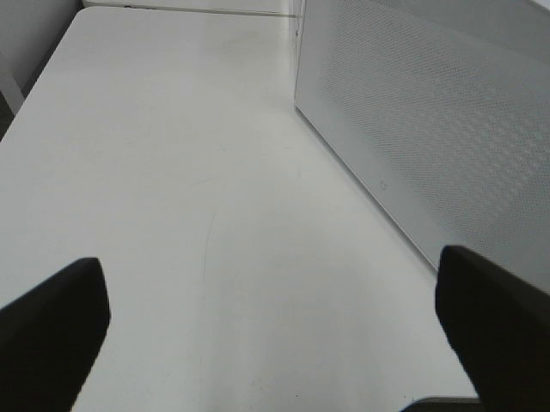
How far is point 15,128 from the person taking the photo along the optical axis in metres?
0.506

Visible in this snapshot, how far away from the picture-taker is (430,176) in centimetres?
36.9

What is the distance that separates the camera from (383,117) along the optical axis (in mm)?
400

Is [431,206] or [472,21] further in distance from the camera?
[431,206]

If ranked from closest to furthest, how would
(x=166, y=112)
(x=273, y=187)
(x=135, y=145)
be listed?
(x=273, y=187) < (x=135, y=145) < (x=166, y=112)

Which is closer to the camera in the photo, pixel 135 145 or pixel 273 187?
pixel 273 187

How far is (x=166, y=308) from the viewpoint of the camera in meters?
0.369

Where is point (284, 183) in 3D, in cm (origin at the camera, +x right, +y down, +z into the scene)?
(1.2, -0.4, 46.8)

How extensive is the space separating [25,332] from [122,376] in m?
0.283

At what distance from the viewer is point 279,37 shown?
658mm

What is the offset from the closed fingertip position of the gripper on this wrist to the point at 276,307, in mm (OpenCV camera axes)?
(3, 74, 253)

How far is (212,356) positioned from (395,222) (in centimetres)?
22.3

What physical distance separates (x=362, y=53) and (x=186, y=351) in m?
0.305

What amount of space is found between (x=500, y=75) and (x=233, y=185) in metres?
0.274

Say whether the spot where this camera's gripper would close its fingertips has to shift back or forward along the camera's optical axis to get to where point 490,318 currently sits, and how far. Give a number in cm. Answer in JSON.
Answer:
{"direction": "back", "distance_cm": 2.4}

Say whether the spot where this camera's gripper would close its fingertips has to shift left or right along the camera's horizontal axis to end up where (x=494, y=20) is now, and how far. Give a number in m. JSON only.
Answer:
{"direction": "right", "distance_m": 0.140}

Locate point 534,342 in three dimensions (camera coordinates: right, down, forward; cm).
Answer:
(5.0, 3.0, 8.2)

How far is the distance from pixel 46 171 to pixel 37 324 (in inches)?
16.85

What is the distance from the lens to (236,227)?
428 millimetres

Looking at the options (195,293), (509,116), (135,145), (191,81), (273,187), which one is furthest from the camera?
(191,81)

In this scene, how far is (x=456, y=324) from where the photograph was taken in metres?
0.112

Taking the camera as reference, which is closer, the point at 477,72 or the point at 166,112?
the point at 477,72

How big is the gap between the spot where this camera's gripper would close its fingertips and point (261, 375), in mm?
247

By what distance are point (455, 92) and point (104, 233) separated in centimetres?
33.7

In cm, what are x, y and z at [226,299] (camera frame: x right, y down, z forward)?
(-4.2, 10.0, 37.7)

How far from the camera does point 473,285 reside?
0.337 feet

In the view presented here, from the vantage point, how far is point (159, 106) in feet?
1.783
